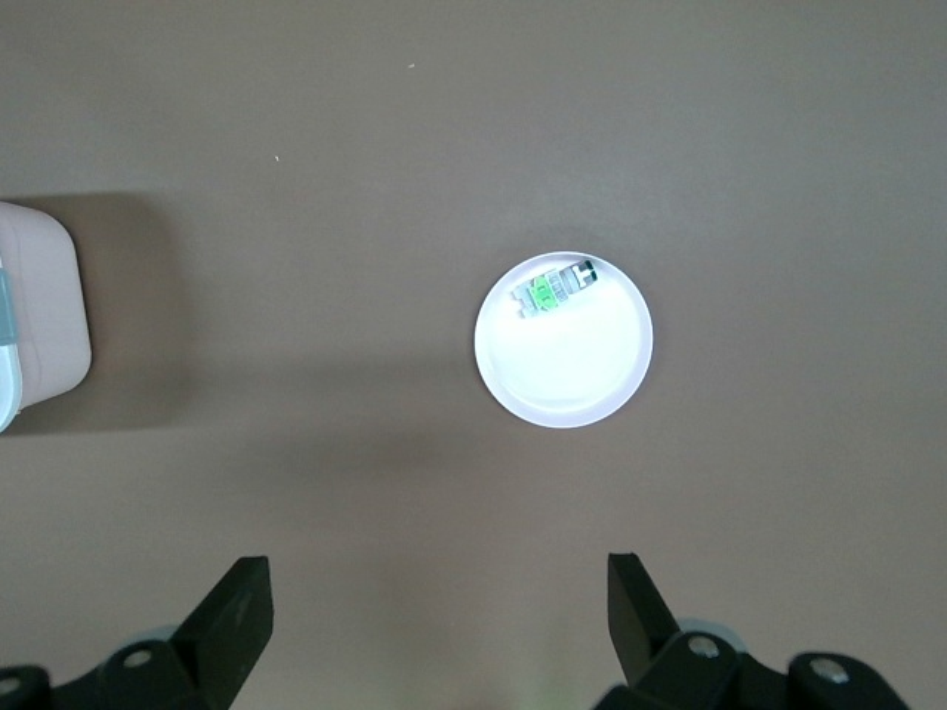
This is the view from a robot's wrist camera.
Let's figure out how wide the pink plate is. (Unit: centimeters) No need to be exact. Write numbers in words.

nineteen centimetres

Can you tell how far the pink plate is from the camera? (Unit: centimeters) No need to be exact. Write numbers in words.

sixty-one centimetres

